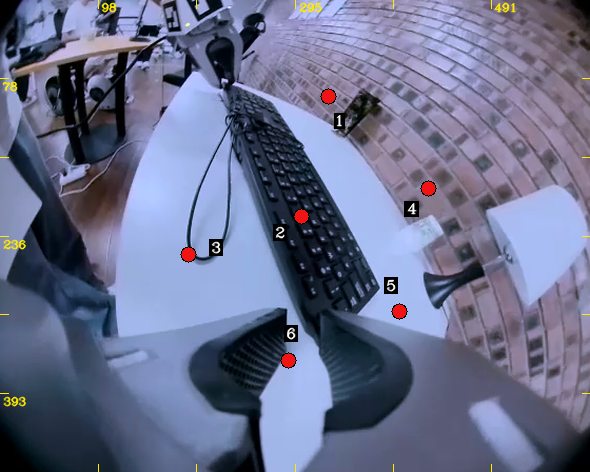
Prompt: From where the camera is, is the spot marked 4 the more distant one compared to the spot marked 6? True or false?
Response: true

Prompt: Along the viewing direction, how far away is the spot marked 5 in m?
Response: 0.209 m

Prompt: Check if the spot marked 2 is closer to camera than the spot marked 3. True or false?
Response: false

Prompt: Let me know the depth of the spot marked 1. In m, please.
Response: 0.657 m

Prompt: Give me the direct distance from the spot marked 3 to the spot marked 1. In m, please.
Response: 0.955 m

